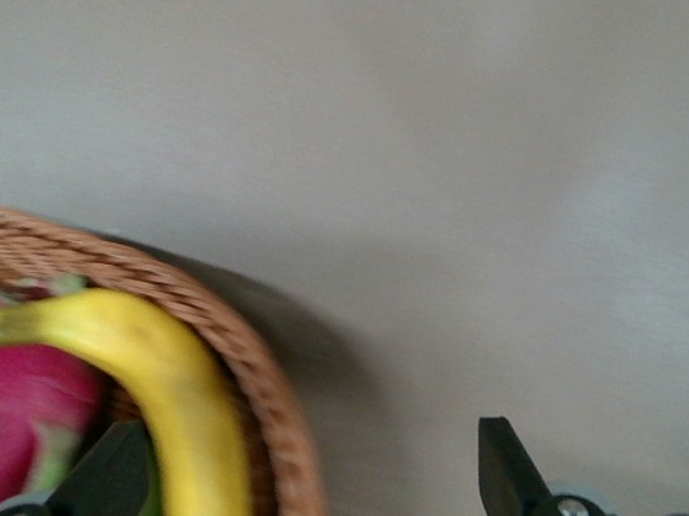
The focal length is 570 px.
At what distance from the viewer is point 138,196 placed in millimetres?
348

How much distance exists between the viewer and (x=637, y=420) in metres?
0.28

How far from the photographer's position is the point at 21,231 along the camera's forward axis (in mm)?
293

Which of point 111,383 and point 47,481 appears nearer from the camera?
point 47,481

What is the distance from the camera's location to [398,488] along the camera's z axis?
30.6 cm

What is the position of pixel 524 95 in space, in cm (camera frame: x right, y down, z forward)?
(9.6, -8.7, 29.7)

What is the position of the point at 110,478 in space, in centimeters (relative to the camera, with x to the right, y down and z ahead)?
(-5.3, 5.0, 13.1)

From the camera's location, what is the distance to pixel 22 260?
1.037ft

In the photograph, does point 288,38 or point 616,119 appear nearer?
point 616,119

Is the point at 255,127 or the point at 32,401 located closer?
the point at 32,401

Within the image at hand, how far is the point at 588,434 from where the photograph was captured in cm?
28.5

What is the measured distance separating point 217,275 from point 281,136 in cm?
9.0

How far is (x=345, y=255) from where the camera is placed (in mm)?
317

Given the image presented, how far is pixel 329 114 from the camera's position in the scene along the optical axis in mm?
321

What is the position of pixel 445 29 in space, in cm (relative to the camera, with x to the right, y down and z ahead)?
(5.6, -12.7, 30.7)

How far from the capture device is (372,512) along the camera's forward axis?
0.31 meters

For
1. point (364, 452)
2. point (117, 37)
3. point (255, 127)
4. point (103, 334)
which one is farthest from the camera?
point (117, 37)

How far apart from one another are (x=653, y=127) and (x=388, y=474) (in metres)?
0.23

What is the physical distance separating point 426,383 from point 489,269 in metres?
0.07

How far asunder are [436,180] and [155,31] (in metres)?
0.20

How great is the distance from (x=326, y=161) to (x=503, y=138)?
0.10 m

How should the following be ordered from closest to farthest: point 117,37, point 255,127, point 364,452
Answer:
1. point 364,452
2. point 255,127
3. point 117,37

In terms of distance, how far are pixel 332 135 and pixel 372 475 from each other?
0.19m
